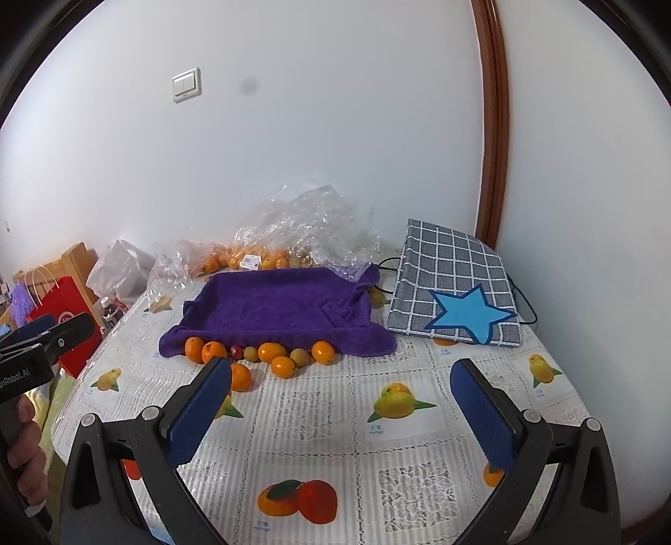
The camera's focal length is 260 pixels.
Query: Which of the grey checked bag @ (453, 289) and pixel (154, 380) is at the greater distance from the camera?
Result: The grey checked bag @ (453, 289) is deeper.
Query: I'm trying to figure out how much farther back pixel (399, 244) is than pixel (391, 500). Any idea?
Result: It's 21.0 inches deeper.
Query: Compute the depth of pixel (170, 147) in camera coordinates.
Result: Around 21.2 inches.
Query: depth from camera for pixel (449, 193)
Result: Estimated at 25.3 inches.
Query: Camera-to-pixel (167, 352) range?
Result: Maybe 14.5 inches.
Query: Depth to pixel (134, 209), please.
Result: 24.6 inches.
